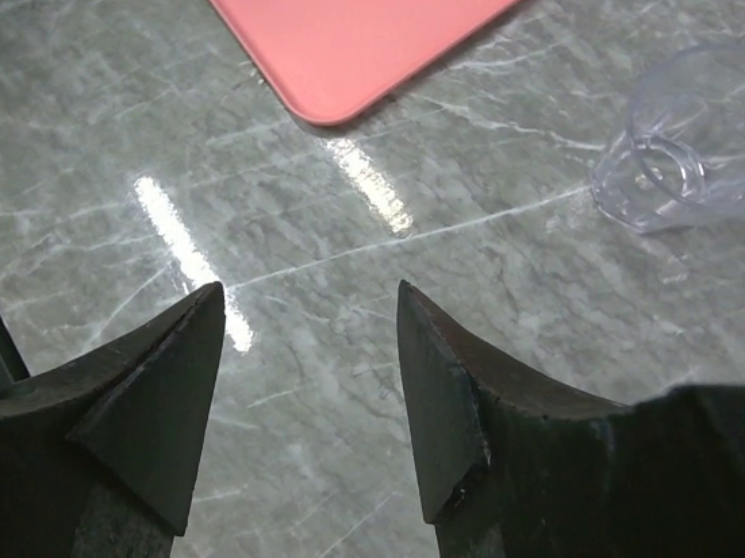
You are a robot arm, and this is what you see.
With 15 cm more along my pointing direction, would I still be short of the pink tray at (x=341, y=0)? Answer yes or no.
yes

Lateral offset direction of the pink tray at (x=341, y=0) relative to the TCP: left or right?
right

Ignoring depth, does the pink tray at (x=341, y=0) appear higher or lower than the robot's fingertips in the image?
higher

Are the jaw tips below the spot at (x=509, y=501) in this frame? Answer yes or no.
no

